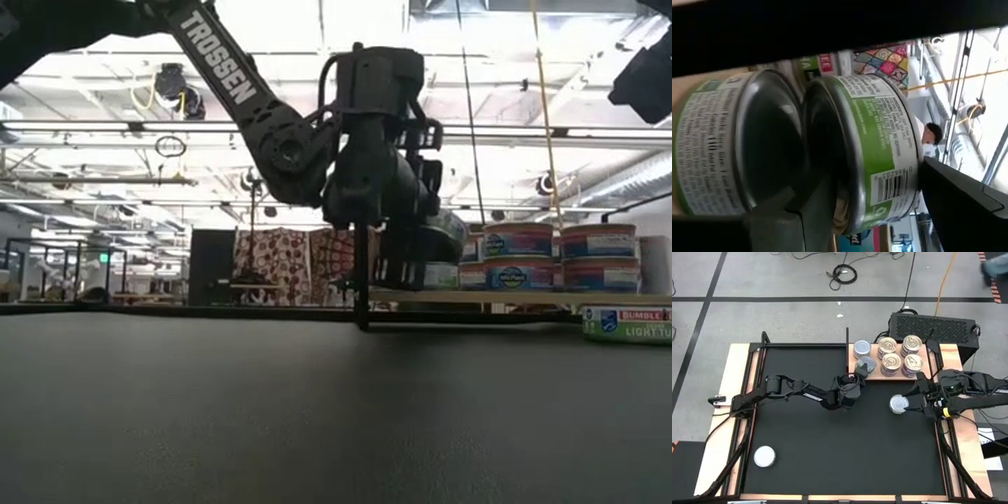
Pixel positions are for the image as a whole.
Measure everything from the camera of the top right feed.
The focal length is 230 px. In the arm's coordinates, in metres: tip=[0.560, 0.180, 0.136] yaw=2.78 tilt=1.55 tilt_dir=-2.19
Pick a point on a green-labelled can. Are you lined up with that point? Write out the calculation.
Green-labelled can: pixel (870, 140)
Going straight down, the gripper lands at: (771, 173)
Offset right in the picture ≈ -0.022 m (as if seen from straight overhead; perspective puts the point's pixel right of the landing spot)
Offset up in the picture ≈ -0.007 m (as if seen from straight overhead; perspective puts the point's pixel above the landing spot)
Picture right, in the arm's axes = (cos(yaw), sin(yaw)) = (cos(2.78), sin(2.78)) = (-0.935, 0.354)
Picture up, in the arm's axes = (-sin(yaw), cos(yaw)) = (-0.354, -0.935)
Move = offset right × picture right + offset up × picture up = -0.022 × (-0.935, 0.354) + (-0.007) × (-0.354, -0.935) = (0.023, -0.001) m
Goal = tip + move = (0.560, 0.180) + (0.023, -0.001) = (0.583, 0.179) m
Length of the move = √(0.023² + (-0.001)²) = 0.023 m
Lined up (within 0.02 m)? 0.023 ≥ 0.02, so no
